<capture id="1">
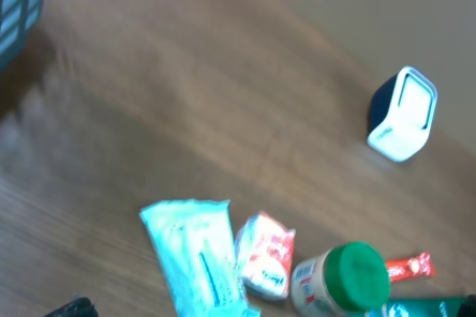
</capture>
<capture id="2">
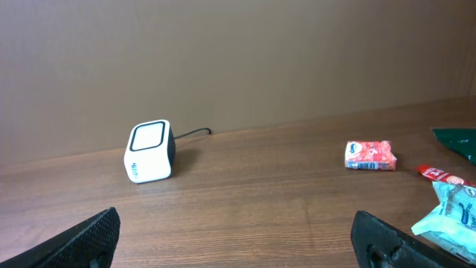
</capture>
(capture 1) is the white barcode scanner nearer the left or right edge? Right.
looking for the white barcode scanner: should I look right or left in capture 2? Left.
